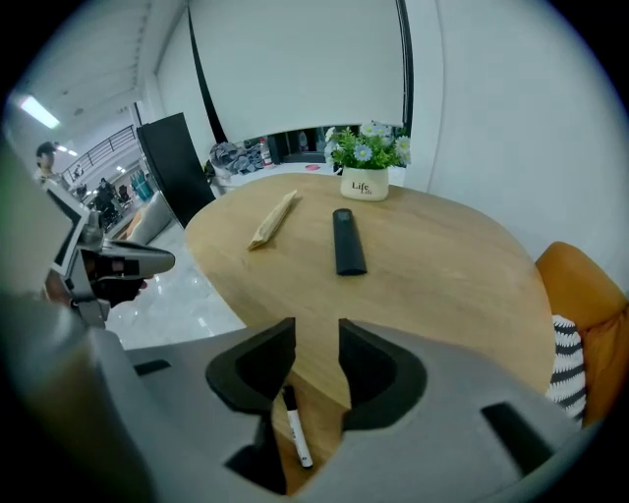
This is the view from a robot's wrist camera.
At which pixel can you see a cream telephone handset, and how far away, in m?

Not in this picture

